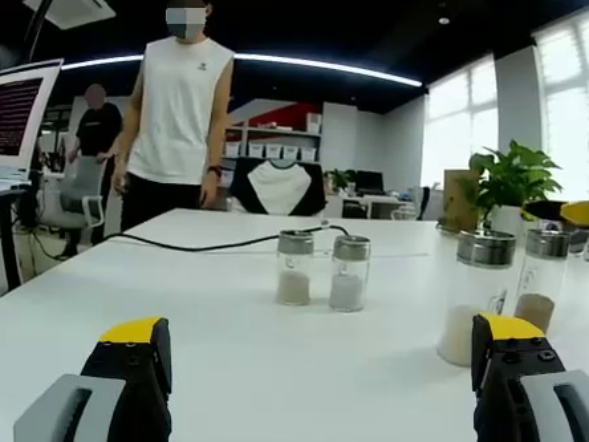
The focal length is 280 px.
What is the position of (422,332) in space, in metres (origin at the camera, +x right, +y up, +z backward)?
(0.138, -0.127, -0.270)

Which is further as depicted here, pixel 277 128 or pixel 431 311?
pixel 277 128

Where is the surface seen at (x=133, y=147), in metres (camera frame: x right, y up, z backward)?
(-0.704, 0.295, -1.031)

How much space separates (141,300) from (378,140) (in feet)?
17.466

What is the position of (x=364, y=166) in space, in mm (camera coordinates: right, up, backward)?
(1305, 1019, -5064)

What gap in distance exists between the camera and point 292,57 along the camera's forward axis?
3.565 m

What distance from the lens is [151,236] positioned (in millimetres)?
606

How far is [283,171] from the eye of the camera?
1.409 meters

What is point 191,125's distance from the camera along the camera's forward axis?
105.2 cm

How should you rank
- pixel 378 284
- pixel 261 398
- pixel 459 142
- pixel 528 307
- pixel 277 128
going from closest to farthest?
1. pixel 261 398
2. pixel 528 307
3. pixel 378 284
4. pixel 459 142
5. pixel 277 128

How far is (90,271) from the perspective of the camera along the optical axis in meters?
0.344

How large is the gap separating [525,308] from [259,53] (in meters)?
4.373

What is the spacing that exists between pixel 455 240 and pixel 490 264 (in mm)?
735

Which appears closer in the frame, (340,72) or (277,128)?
(340,72)

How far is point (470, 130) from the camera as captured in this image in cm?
289.2

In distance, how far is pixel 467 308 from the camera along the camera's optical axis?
0.196m

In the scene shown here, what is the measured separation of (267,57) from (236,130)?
1.778 metres

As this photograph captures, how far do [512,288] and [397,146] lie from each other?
16.052 ft

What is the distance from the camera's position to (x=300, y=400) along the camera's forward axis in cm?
17.4

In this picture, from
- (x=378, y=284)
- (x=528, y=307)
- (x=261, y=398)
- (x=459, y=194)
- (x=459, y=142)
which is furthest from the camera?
(x=459, y=142)

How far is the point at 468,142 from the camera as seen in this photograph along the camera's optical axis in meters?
2.924

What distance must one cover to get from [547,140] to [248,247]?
2798 mm

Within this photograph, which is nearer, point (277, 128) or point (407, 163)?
point (407, 163)
